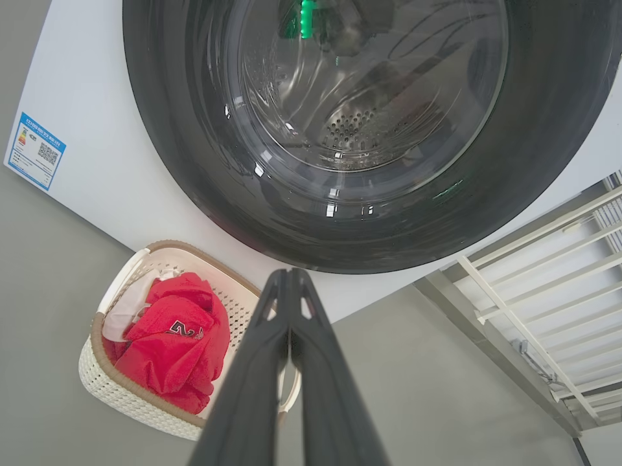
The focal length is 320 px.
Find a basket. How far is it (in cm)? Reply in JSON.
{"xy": [168, 254], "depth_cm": 47.3}
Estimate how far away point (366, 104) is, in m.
0.386
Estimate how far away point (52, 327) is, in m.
0.424
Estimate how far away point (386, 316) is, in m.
1.124
